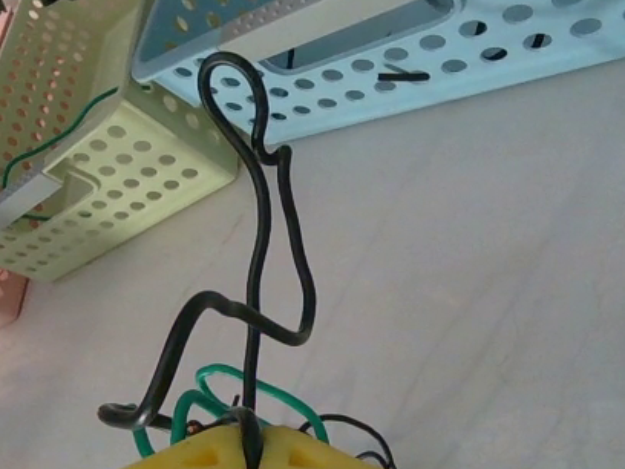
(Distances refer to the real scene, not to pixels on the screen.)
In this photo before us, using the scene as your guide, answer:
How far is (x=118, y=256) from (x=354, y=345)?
197 mm

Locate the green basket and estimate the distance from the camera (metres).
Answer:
(98, 137), 0.274 metres

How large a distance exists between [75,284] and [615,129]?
0.324m

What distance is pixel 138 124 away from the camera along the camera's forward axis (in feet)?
0.893

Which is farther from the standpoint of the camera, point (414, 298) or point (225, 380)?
point (225, 380)

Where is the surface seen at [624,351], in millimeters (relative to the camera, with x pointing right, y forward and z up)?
(83, 170, -32)

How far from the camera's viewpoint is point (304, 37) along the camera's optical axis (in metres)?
0.204

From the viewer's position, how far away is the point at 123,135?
0.276 metres

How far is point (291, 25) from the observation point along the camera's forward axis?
199 mm

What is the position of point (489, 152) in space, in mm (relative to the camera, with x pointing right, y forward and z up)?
(63, 226, 30)

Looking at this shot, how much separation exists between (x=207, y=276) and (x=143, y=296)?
0.054 m

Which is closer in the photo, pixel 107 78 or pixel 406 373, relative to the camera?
pixel 406 373

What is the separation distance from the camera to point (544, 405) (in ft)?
0.580

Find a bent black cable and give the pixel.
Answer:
(258, 259)

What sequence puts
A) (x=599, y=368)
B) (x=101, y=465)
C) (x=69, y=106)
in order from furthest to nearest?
(x=69, y=106)
(x=101, y=465)
(x=599, y=368)

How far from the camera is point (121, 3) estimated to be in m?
0.521

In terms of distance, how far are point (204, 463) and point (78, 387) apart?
0.946ft

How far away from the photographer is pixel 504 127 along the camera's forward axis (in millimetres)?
227

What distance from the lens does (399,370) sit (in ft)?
0.690
